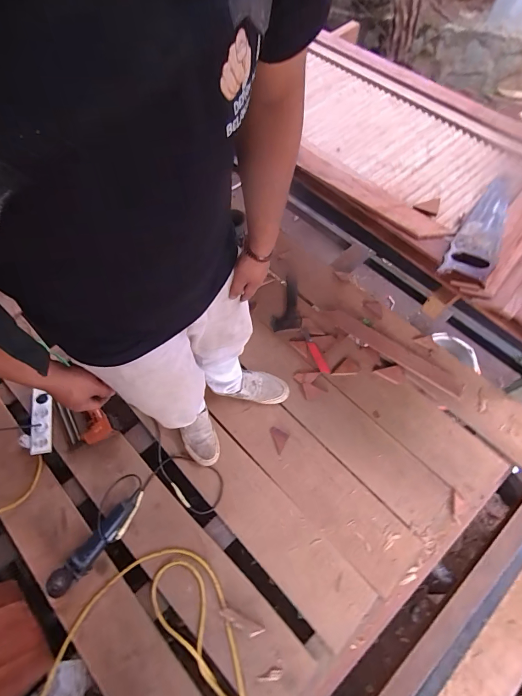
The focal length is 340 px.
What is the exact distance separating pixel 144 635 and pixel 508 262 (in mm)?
1309

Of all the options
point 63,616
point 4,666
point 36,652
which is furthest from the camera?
point 63,616

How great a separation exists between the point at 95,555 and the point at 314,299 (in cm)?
113.0

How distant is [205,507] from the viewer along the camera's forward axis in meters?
1.077

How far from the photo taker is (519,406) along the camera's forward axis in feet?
3.737

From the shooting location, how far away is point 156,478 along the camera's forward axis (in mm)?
1113

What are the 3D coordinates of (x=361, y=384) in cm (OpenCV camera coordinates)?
(36.2, 13.3, 121.3)

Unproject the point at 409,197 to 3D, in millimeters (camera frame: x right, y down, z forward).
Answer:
(401, -406, 911)

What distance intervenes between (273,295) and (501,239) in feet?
2.496

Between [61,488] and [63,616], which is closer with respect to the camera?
[63,616]

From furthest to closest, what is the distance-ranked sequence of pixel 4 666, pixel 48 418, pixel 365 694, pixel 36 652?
pixel 365 694 > pixel 48 418 > pixel 36 652 > pixel 4 666

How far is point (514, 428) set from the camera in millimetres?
1101

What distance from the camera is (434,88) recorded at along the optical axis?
39.39 inches

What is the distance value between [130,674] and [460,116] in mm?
1767

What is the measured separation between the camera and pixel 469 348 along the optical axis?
1722 millimetres

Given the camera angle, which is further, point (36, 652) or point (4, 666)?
point (36, 652)

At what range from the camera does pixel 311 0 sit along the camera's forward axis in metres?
0.297

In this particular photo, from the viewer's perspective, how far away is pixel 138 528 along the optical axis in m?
1.040

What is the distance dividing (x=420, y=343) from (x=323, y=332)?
14.08 inches

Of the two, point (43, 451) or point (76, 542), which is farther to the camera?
point (43, 451)

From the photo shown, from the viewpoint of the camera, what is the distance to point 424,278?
0.884m

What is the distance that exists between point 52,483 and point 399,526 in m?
1.119

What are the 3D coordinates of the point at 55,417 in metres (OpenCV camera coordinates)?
(-0.721, 0.244, 1.186)
